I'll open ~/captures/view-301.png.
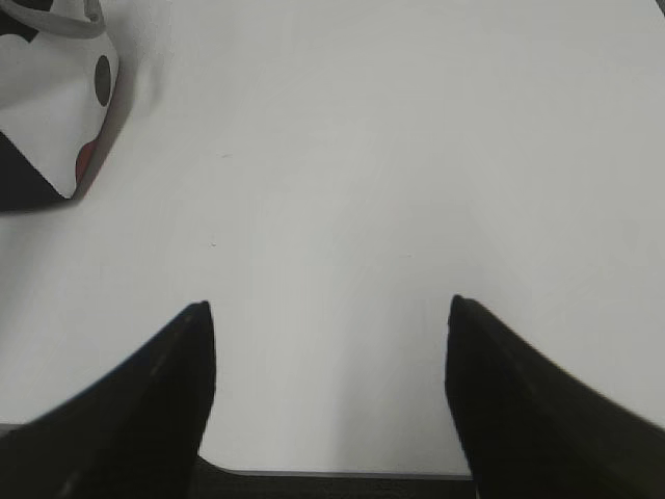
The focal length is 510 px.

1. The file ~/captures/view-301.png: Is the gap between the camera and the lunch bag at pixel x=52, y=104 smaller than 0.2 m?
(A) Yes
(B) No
(B) No
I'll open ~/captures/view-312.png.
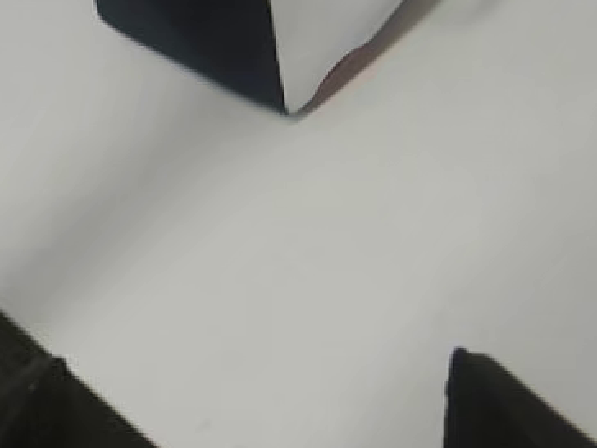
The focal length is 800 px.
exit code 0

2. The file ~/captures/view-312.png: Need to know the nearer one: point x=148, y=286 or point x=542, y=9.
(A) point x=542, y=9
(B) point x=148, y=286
(B) point x=148, y=286
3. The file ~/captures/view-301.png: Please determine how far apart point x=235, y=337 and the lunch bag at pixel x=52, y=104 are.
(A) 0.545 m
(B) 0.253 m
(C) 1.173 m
(B) 0.253 m
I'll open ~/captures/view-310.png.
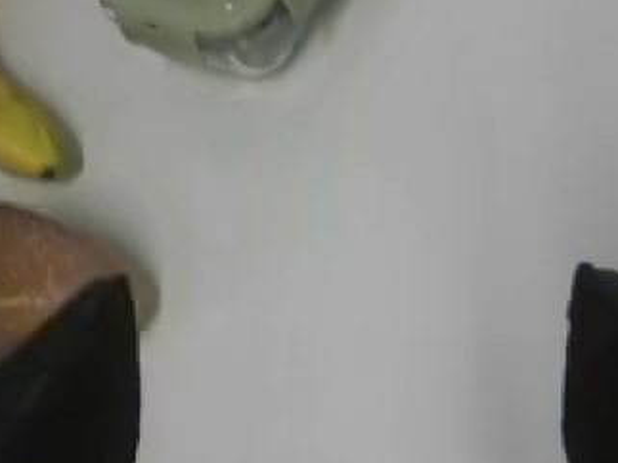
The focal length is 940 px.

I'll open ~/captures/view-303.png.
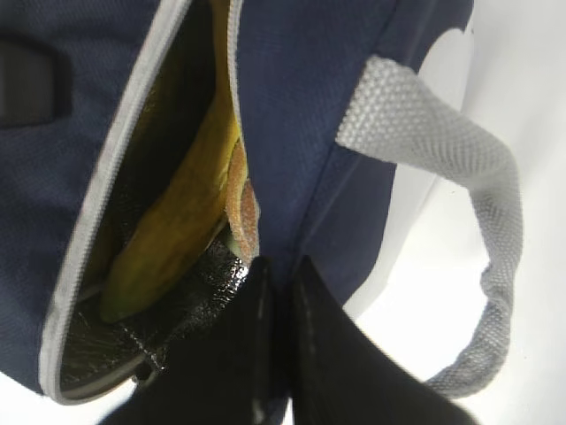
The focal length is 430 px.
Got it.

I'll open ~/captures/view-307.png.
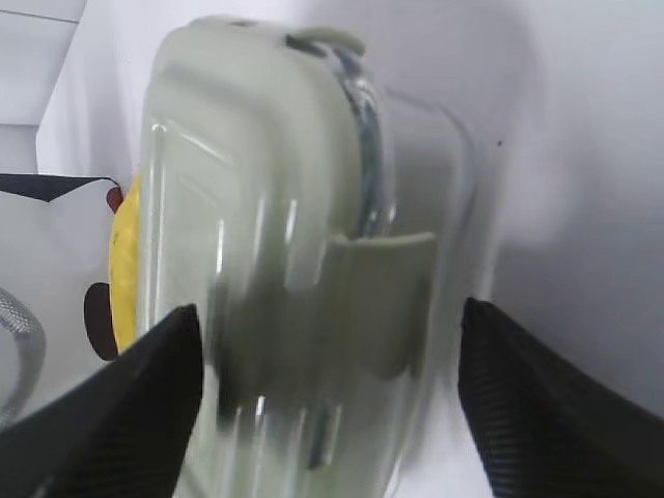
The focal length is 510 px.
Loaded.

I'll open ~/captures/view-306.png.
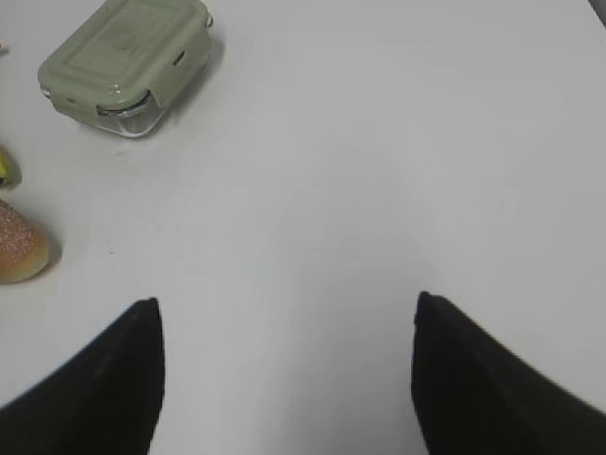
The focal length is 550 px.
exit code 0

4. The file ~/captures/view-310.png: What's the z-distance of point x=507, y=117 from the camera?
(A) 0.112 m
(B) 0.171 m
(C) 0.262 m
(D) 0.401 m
(D) 0.401 m
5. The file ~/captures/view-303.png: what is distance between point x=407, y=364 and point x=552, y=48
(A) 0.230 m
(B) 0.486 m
(A) 0.230 m
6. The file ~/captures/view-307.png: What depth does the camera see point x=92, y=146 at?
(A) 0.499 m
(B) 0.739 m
(A) 0.499 m
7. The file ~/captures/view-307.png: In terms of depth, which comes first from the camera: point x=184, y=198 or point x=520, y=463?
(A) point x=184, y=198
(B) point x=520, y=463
(B) point x=520, y=463
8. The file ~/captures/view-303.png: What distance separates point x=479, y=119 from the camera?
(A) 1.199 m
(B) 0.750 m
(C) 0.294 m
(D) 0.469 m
(C) 0.294 m
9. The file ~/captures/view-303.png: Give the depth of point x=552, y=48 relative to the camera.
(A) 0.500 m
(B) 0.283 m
(B) 0.283 m
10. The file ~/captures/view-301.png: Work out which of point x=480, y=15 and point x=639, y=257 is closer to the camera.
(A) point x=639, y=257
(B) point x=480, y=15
(A) point x=639, y=257
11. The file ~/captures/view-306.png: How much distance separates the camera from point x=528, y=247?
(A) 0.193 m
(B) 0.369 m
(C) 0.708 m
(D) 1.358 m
(B) 0.369 m
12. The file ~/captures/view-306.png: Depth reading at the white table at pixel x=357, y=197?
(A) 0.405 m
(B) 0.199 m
(A) 0.405 m
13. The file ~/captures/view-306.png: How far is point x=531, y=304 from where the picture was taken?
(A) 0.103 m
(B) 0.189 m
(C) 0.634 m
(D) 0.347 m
(D) 0.347 m
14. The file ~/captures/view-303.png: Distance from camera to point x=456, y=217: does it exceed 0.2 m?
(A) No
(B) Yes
(B) Yes
